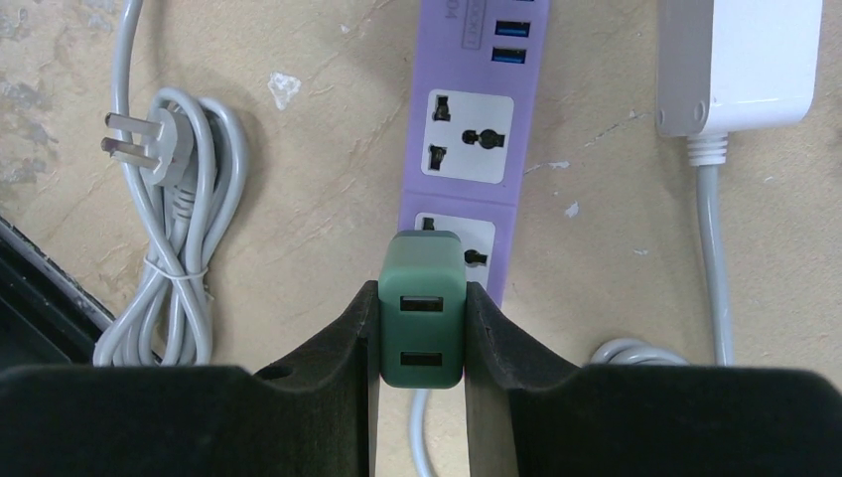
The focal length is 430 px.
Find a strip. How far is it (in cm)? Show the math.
Pixel: (476, 119)
Edges: (408, 132), (525, 153)
Size in the image = sqrt((525 - 408)**2 + (153 - 132)**2) = 119 px
Physical size ~ 4.8 cm
Distance = focal length * physical size / size in the image = 430 * 4.8 / 119 = 17.3 cm
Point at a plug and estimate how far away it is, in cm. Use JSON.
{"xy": [421, 320], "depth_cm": 12.5}
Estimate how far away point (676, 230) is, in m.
0.19
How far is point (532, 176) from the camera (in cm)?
20.0
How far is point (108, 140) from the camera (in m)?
0.18
